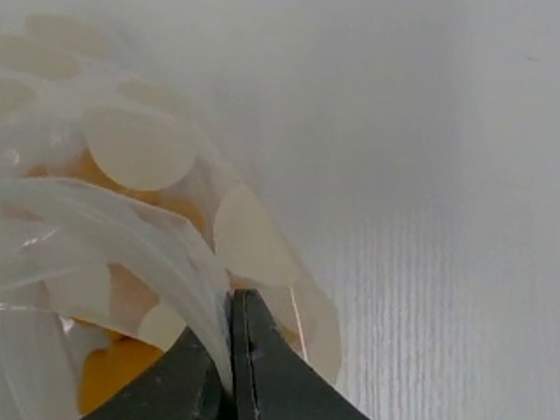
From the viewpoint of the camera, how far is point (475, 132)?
0.296 meters

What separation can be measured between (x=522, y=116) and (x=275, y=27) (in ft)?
0.370

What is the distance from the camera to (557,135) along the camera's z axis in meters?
0.299

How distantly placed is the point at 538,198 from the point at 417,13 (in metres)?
0.095

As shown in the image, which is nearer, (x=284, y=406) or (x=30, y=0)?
(x=284, y=406)

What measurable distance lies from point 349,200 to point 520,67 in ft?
0.313

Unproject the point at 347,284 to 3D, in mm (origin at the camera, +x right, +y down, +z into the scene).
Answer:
(28, 31, 287)

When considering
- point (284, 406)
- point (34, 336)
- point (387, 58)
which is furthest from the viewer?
point (387, 58)

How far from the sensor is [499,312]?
29.0 cm

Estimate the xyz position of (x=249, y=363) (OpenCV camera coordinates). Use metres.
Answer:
(-0.005, 0.023, 0.103)

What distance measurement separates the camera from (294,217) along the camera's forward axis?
0.287 meters

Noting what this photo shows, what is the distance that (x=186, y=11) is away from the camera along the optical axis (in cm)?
29.1

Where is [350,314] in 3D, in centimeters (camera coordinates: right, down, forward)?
(2.9, 4.3, 28.6)

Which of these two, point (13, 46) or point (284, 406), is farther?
point (13, 46)

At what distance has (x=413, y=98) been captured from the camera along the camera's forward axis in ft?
0.969

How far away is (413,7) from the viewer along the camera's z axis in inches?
11.77

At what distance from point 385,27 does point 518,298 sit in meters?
0.128

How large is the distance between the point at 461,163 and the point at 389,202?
35mm

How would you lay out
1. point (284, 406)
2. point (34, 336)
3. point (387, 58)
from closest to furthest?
point (284, 406)
point (34, 336)
point (387, 58)

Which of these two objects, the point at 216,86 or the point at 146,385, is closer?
the point at 146,385

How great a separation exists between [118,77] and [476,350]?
0.615 feet

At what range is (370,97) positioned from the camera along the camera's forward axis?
0.294 metres

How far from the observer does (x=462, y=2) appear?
30.1 centimetres
